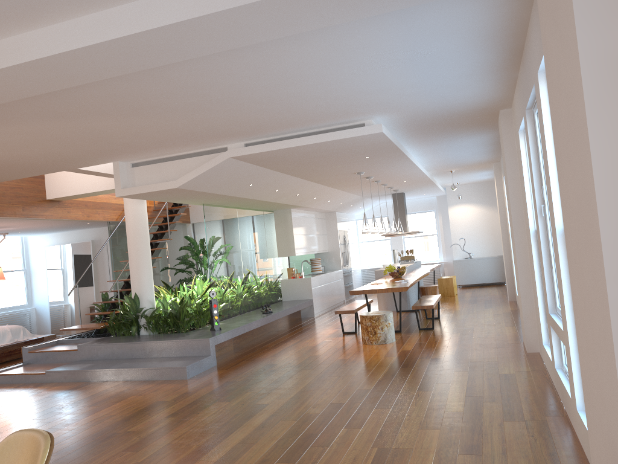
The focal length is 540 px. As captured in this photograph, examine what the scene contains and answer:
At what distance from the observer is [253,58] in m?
3.68

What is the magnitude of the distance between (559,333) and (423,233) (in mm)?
11764

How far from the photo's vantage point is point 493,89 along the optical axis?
5.10m

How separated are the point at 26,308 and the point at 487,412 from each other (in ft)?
38.2

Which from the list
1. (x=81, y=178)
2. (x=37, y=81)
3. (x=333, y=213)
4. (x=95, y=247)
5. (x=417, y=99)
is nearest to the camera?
(x=37, y=81)

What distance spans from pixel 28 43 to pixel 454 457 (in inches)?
140

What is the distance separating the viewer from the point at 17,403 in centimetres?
594

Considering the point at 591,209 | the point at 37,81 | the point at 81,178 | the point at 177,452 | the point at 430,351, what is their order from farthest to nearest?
the point at 81,178 → the point at 430,351 → the point at 177,452 → the point at 37,81 → the point at 591,209

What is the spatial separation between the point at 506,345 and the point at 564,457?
10.9ft

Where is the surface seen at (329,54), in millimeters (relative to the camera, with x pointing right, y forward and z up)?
(141, 3736, 1241)

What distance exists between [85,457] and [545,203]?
159 inches

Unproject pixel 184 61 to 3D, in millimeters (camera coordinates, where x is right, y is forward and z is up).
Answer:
(-835, 3602, 1147)

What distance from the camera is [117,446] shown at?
4149 mm

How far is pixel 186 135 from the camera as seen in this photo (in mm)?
5673

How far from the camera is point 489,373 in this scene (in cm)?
520

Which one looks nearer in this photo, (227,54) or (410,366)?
(227,54)

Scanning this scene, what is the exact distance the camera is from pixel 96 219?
31.2 ft

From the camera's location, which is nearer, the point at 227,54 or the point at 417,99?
the point at 227,54

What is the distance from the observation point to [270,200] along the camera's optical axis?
9.17 metres

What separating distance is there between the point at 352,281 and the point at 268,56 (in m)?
10.9

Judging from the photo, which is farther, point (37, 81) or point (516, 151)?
point (516, 151)

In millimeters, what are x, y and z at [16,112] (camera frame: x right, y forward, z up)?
(-2363, 4325, 968)

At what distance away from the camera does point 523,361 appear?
5.52 m
